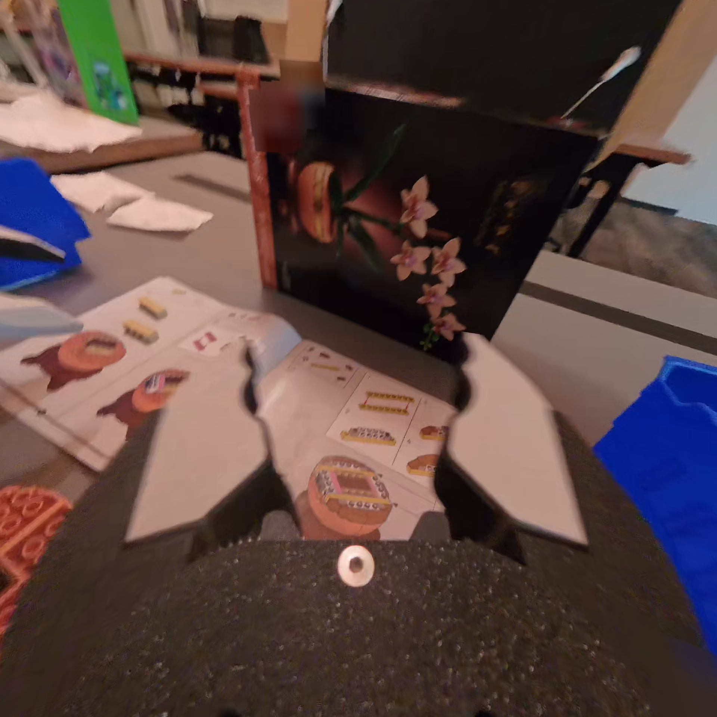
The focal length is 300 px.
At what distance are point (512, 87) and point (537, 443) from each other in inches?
12.88

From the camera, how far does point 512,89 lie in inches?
10.26

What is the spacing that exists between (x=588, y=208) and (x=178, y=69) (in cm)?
378.6

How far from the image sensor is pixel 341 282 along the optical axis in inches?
11.96

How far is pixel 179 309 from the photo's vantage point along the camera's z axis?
31.5cm

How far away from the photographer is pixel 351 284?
30.0 cm

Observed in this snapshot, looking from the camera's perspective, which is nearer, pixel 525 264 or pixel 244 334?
pixel 525 264

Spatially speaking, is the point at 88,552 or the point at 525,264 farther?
the point at 525,264

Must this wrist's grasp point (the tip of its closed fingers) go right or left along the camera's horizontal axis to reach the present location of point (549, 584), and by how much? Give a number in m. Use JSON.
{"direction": "right", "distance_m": 0.034}

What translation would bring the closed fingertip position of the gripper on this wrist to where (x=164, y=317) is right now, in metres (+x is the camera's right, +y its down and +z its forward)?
(-0.193, -0.031, 0.159)

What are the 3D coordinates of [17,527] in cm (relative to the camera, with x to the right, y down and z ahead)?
(-13.9, 6.9, 12.3)

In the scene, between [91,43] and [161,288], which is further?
[91,43]

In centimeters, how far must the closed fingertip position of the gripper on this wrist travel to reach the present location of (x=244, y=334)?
17.7

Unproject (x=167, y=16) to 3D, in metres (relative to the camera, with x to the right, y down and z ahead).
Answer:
(-2.575, -4.622, 4.063)

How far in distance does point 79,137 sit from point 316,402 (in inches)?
27.89

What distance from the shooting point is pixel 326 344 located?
0.990 feet

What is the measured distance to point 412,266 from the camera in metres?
0.257

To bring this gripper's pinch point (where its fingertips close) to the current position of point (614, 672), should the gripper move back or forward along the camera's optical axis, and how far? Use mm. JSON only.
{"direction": "back", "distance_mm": 104}

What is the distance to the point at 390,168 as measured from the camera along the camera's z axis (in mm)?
221

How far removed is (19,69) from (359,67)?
4679 millimetres

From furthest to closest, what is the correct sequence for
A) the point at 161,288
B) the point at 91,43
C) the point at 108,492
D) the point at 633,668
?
the point at 91,43
the point at 161,288
the point at 108,492
the point at 633,668

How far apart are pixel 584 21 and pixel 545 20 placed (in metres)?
0.029

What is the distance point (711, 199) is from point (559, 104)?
4792mm

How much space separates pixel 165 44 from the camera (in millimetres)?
4310

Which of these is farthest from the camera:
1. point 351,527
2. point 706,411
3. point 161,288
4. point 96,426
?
point 161,288

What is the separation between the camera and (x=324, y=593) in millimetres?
46

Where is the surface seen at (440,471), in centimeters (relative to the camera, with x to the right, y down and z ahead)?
(2.0, 2.8, 7.5)
